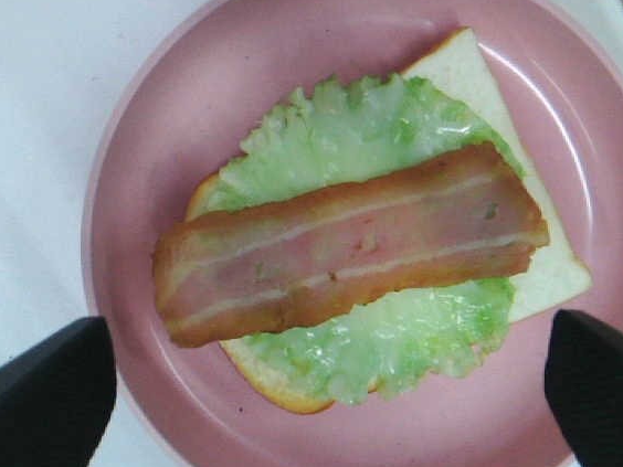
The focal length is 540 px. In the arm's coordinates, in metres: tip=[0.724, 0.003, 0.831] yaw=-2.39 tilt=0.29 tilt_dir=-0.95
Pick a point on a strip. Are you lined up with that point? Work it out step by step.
Strip: pixel (274, 266)
Where the gripper would land: (321, 302)
Error right in the picture ≈ -0.014 m
Error up in the picture ≈ 0.010 m
Picture right, in the arm's axes = (cos(yaw), sin(yaw)) = (cos(-2.39), sin(-2.39)) = (-0.731, -0.683)
Picture up, in the arm's axes = (-sin(yaw), cos(yaw)) = (0.683, -0.731)
Move = error right · picture right + error up · picture up = -0.014 · (-0.731, -0.683) + 0.010 · (0.683, -0.731) = (0.017, 0.002) m
Goal = tip + move = (0.724, 0.003) + (0.017, 0.002) = (0.741, 0.005) m
Distance to move = √(0.017² + 0.002²) = 0.017 m
Lined up (within 0.02 m)? 0.017 < 0.02, so yes
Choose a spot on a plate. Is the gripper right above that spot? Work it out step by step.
Plate: pixel (478, 436)
Where the gripper would land: (321, 302)
Error right in the picture ≈ 0.067 m
Error up in the picture ≈ -0.066 m
Picture right, in the arm's axes = (cos(yaw), sin(yaw)) = (cos(-2.39), sin(-2.39)) = (-0.731, -0.683)
Picture up, in the arm's axes = (-sin(yaw), cos(yaw)) = (0.683, -0.731)
Move = error right · picture right + error up · picture up = 0.067 · (-0.731, -0.683) + (-0.066) · (0.683, -0.731) = (-0.094, 0.002) m
Goal = tip + move = (0.724, 0.003) + (-0.094, 0.002) = (0.630, 0.005) m
Distance to move = √((-0.094)² + 0.002²) = 0.094 m
Lined up (within 0.02 m)? 0.094 ≥ 0.02, so no
